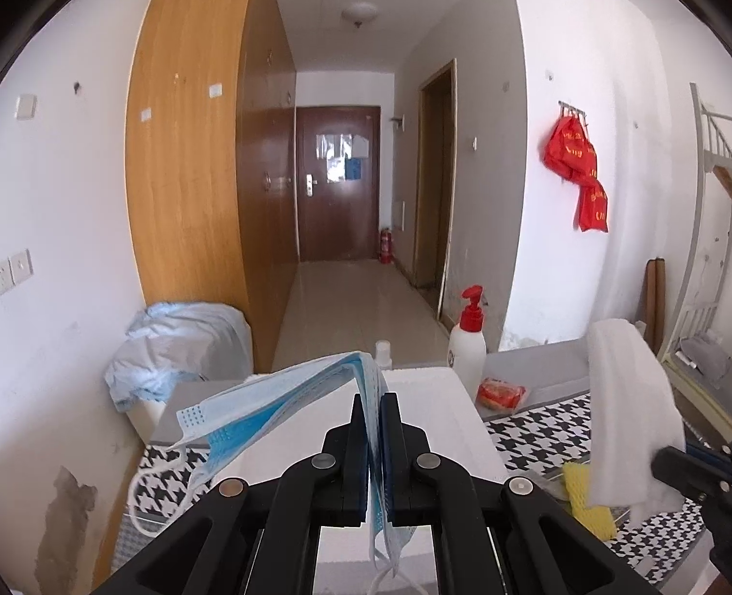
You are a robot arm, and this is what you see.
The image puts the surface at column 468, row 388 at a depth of 34 cm.
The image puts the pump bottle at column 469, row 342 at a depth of 33 cm.
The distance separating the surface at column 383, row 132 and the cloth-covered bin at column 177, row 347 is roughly 342 cm.
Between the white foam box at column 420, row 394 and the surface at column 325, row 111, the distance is 383 cm.
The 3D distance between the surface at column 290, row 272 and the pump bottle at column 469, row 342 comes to 271 cm.
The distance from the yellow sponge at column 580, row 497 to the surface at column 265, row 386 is 36 cm.
